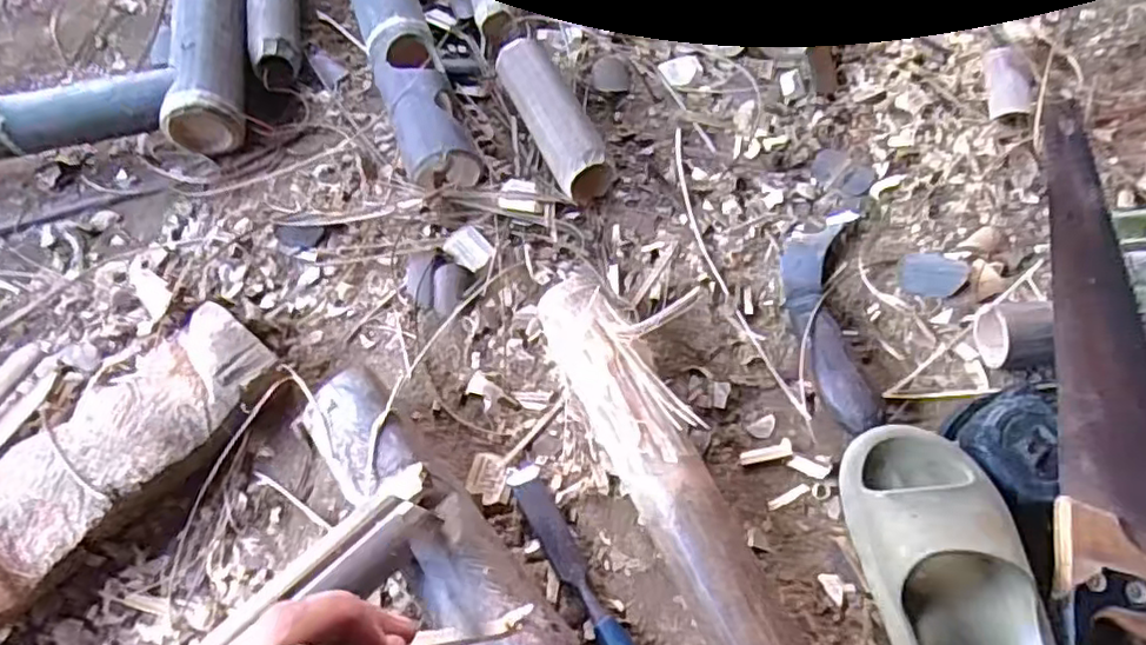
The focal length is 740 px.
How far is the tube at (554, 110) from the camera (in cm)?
74.2
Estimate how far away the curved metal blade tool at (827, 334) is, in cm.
64.3
